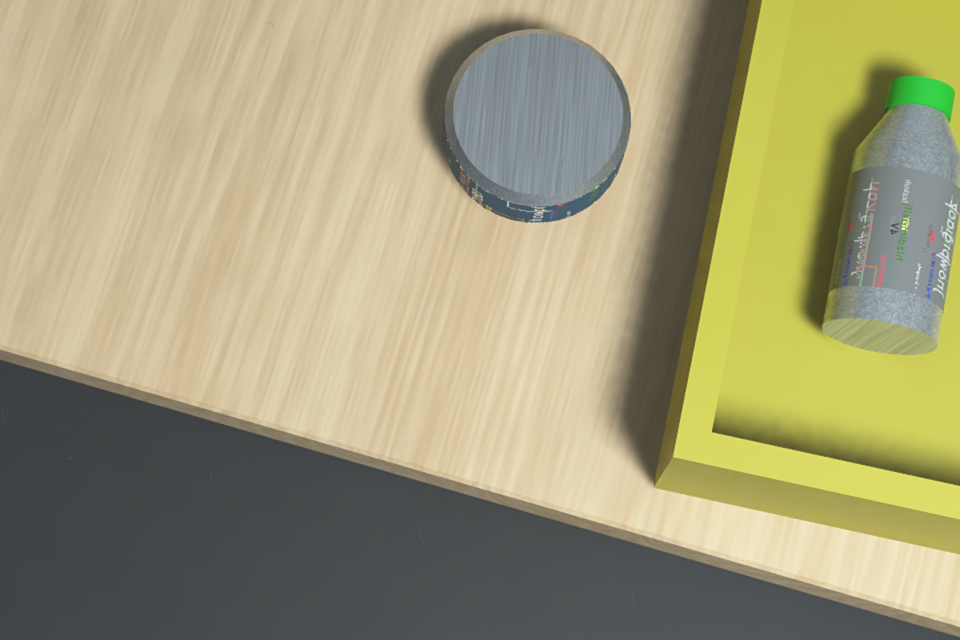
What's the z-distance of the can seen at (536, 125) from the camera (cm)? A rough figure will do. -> ~95 cm
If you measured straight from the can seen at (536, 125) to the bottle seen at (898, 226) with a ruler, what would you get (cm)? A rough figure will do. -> ~17 cm
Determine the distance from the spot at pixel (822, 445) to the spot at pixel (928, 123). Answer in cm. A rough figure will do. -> ~15 cm
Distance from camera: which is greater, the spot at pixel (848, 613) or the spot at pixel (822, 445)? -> The spot at pixel (848, 613)
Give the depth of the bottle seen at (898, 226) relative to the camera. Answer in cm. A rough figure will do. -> ~93 cm
